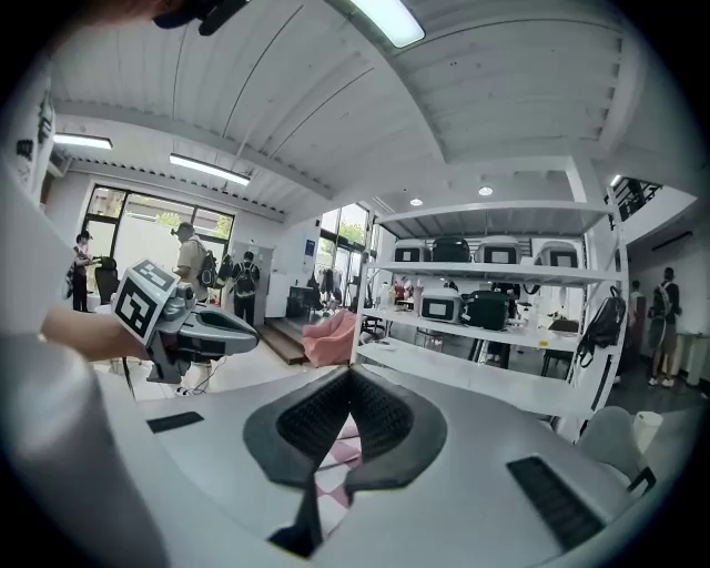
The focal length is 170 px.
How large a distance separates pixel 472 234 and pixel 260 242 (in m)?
4.047

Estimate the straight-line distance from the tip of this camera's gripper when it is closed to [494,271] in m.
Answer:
1.150

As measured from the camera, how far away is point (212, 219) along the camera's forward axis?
9.923 feet

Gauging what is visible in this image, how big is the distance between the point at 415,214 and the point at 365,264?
24.00 inches

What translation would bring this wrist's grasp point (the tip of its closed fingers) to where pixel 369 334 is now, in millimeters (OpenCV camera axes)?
(338, 1014, 3068)

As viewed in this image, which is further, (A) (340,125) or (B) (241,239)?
(B) (241,239)

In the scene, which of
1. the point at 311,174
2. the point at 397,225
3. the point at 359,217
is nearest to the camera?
the point at 397,225

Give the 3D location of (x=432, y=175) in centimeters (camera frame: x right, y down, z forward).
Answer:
(95.3, -125.8, 171.6)

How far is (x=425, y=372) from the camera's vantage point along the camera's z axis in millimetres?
1107

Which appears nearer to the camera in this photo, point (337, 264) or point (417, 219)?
point (417, 219)

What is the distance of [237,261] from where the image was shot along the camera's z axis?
300.8 centimetres

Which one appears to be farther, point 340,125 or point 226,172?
point 226,172

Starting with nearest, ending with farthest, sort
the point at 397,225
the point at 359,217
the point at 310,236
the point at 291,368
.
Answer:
the point at 397,225 → the point at 291,368 → the point at 310,236 → the point at 359,217

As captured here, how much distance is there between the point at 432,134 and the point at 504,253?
1.248 metres

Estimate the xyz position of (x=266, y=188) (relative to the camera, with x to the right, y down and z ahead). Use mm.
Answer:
(-1658, -1773, 2774)

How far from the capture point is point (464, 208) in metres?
1.006

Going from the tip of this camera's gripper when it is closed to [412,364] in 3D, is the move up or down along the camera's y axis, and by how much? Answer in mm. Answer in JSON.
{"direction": "down", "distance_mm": 635}

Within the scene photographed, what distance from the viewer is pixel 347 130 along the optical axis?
4.861 feet

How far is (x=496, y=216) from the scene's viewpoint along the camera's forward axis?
0.974 metres

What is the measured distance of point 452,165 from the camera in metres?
1.475

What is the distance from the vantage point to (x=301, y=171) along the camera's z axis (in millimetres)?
2299

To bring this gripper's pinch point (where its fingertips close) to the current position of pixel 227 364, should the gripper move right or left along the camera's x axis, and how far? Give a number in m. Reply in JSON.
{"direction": "left", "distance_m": 1.618}

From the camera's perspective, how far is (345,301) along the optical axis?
5845 mm

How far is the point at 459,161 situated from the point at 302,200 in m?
2.922

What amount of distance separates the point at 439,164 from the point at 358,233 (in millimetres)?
4986

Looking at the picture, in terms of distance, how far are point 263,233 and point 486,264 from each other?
420.5cm

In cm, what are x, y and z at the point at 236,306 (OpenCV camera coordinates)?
(-224.5, 51.6, 283.7)
